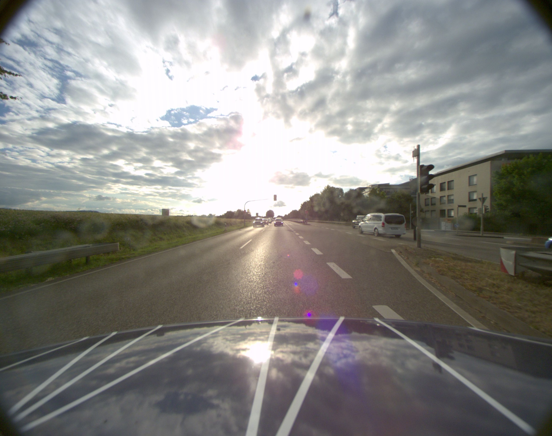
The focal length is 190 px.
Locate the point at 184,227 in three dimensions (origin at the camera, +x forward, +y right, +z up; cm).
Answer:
(2151, -1032, -79)

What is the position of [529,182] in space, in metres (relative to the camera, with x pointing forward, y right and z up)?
(28.81, 37.59, 5.65)

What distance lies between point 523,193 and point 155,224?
5168 cm

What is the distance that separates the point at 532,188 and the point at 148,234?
1975 inches

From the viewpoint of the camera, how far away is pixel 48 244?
8.82 m

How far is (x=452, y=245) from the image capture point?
1175 cm

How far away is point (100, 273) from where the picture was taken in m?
6.26

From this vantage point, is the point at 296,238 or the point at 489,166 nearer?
the point at 296,238

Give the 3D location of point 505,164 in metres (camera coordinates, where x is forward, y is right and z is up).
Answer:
(33.57, 39.59, 9.68)

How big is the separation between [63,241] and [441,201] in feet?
219

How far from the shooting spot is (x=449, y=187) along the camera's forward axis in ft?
156

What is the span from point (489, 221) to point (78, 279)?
47.7 meters

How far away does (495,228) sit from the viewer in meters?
30.8

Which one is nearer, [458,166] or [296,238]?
[296,238]

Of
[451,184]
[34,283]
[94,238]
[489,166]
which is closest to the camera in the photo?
[34,283]

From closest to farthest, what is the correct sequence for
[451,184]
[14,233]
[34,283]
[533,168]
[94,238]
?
[34,283] < [14,233] < [94,238] < [533,168] < [451,184]

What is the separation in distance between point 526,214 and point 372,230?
4507 centimetres

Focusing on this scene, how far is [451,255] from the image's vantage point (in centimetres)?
825

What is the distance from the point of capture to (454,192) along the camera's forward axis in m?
45.9

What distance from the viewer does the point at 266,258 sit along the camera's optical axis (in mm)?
7835

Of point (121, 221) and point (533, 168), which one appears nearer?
point (121, 221)

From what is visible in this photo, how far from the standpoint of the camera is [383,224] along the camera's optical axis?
14513mm

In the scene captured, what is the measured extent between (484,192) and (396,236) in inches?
1647
